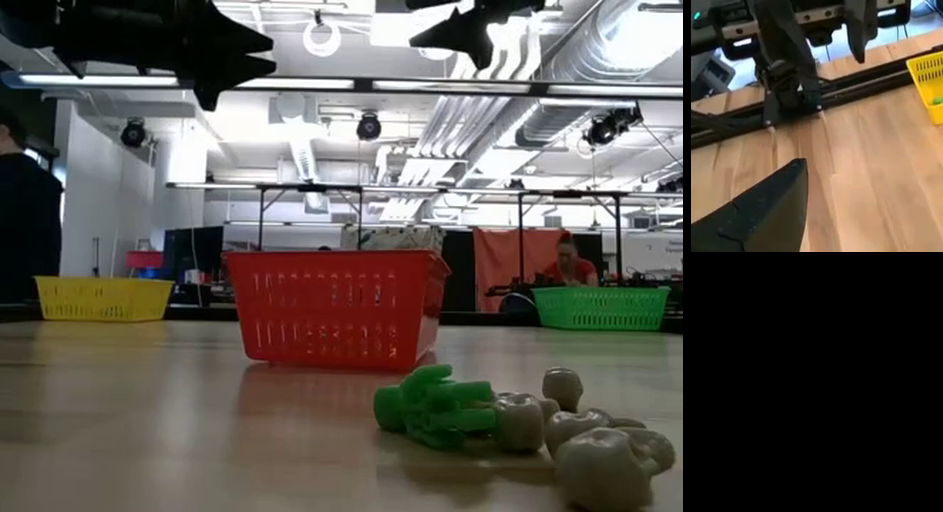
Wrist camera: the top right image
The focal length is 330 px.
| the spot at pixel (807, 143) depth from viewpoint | 63.7 cm |
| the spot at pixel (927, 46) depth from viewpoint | 73.7 cm |
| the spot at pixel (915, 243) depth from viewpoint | 43.0 cm |
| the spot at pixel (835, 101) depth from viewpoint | 68.8 cm |
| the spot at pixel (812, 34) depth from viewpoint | 32.4 cm |
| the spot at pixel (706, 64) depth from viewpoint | 145.3 cm |
